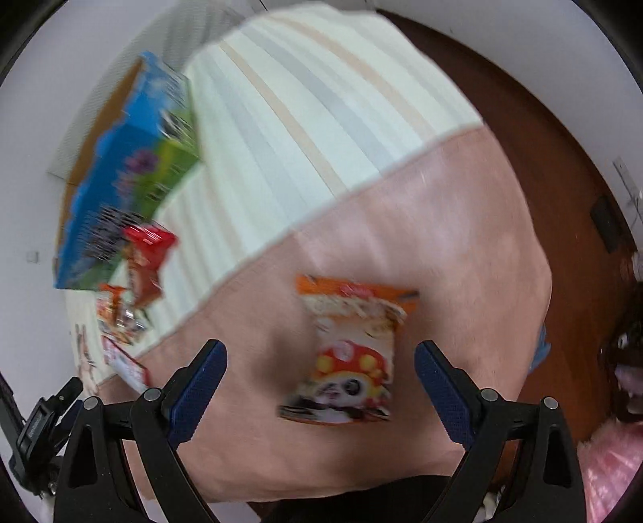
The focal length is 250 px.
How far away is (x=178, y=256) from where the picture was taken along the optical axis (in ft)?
0.730

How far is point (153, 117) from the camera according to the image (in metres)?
0.155

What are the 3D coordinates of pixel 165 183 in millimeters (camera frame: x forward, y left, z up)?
(207, 160, 90)

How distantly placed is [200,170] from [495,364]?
30.0 centimetres

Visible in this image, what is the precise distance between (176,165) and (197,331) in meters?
0.164

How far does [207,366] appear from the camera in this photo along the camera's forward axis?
86 mm

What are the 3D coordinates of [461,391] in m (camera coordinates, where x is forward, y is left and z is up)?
(0.070, -0.049, -0.042)

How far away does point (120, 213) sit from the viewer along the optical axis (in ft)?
0.652

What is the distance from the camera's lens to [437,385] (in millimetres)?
83

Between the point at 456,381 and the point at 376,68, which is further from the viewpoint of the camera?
the point at 376,68

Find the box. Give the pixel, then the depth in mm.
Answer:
[125,181], 171 mm

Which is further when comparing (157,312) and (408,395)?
(157,312)

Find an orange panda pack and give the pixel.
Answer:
[350, 350]

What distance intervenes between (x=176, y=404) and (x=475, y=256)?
17.1 centimetres

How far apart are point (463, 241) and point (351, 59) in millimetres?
169

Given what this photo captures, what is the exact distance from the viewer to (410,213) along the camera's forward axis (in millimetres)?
141

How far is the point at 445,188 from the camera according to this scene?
136 millimetres

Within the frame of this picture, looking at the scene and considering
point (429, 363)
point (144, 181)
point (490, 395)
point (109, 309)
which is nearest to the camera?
point (490, 395)

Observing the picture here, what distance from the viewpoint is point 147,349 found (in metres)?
0.240
